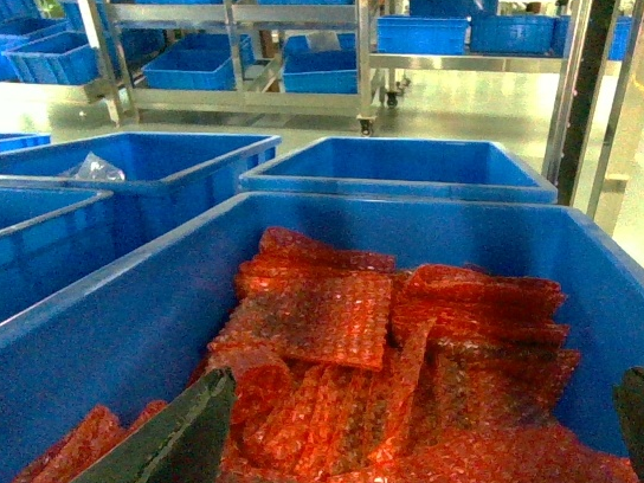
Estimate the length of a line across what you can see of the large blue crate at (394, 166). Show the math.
Actual size ≈ 34.5 cm
Edge pixels: (273, 161), (538, 174)
Apparent size = √((538 − 273)² + (174 − 161)²) = 265 px
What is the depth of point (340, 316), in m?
0.385
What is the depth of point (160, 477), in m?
0.071
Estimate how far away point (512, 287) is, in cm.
40.5
